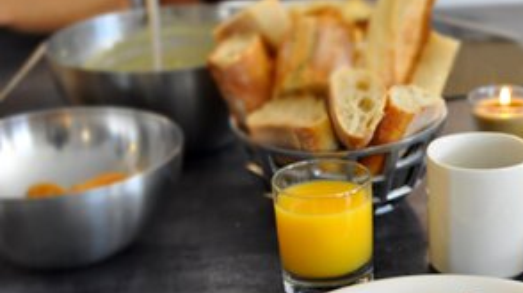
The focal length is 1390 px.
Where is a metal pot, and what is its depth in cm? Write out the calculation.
Position in the image: (143, 84)
Endpoints: (50, 38), (225, 105)
Span in the image = √((225 − 50)² + (105 − 38)²) = 187 px
Physical span ≈ 17.6 cm
Depth = focal length × physical span ÷ span in the image = 1390 × 17.6 ÷ 187 = 130.8 cm
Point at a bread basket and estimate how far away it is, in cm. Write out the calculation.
Position in the image: (381, 183)
Endpoints: (246, 155), (424, 166)
Span in the image = √((424 − 246)² + (166 − 155)²) = 178 px
Physical span ≈ 14.7 cm
Depth = focal length × physical span ÷ span in the image = 1390 × 14.7 ÷ 178 = 114.8 cm
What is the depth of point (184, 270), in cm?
111.9
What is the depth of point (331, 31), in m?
1.251
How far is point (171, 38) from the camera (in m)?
1.445
